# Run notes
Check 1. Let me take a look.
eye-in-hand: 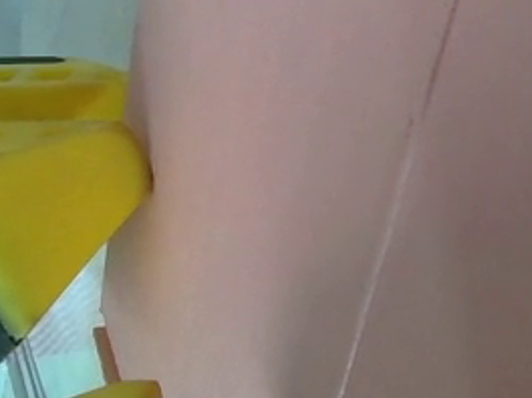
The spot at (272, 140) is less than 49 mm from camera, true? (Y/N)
N

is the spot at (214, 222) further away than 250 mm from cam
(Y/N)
N

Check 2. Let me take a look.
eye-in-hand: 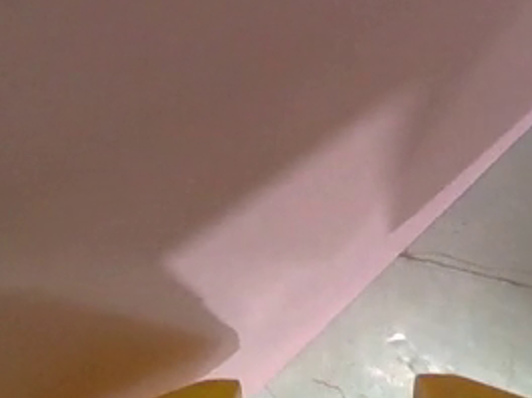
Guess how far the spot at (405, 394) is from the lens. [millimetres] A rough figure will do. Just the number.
125

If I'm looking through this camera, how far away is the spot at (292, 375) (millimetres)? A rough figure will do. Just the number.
140

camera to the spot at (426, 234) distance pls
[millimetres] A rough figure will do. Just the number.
119

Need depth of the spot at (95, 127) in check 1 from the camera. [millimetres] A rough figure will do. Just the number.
146

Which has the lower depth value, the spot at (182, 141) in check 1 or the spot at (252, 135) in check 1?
spot at (252, 135) in check 1

